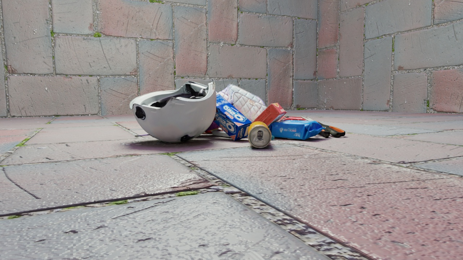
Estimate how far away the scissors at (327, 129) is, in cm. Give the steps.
Edges: (301, 117), (345, 133)
True size across the line of sight ≈ 15.4 cm
Size in the image = √((345 - 301)² + (133 - 117)²) = 47 px
Focal length ≈ 330 px
Distance = focal length · true size / size in the image = 330 · 15.4 / 47 = 108.1 cm
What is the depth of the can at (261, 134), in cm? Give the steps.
Edges: (259, 121), (259, 148)
True size across the line of sight ≈ 7.2 cm
Size in the image = 148 - 121 = 27 px
Distance = focal length · true size / size in the image = 330 · 7.2 / 27 = 88.0 cm
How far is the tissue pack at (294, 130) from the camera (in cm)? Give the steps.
Edges: (269, 127), (325, 128)
True size across the line of sight ≈ 16.8 cm
Size in the image = √((325 - 269)² + (128 - 127)²) = 56 px
Distance = focal length · true size / size in the image = 330 · 16.8 / 56 = 99.0 cm
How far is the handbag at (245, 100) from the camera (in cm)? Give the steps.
Edges: (227, 85), (261, 113)
True size across the line of sight ≈ 14.9 cm
Size in the image = √((261 - 227)² + (113 - 85)²) = 44 px
Distance = focal length · true size / size in the image = 330 · 14.9 / 44 = 111.8 cm
